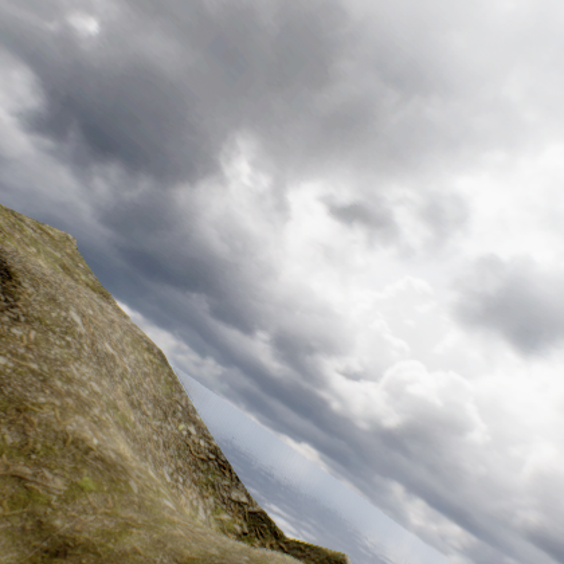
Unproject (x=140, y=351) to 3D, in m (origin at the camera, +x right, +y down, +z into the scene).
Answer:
(-16.28, 7.81, 48.24)

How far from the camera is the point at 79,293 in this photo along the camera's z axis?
135 feet

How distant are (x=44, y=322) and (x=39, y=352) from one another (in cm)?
464

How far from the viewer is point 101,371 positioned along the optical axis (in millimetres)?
33957

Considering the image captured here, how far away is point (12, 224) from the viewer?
47817mm

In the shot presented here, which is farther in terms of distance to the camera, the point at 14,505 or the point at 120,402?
the point at 120,402

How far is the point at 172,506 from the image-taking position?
23990 mm

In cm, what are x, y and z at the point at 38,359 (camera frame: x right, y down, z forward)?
(-1559, 489, 2664)

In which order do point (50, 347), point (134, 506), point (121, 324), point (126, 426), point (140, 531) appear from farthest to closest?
point (121, 324), point (126, 426), point (50, 347), point (134, 506), point (140, 531)

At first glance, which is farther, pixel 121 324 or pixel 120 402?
pixel 121 324

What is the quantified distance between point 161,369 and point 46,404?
2689cm

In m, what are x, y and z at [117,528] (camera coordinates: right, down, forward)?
(-7.02, 10.37, 18.23)

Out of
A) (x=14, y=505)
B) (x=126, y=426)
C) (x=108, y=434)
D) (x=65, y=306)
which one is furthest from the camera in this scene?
(x=65, y=306)

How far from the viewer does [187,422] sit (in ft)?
149

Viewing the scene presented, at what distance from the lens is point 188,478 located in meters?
38.9

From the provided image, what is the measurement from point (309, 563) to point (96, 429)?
22546 mm

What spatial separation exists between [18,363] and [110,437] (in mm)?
7123

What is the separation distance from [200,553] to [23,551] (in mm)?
6822

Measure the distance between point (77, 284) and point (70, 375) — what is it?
2747cm

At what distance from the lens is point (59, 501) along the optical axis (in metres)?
18.3

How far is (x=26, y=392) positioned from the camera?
2327 cm

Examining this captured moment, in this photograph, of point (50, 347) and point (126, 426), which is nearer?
point (50, 347)

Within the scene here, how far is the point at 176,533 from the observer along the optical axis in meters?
19.6
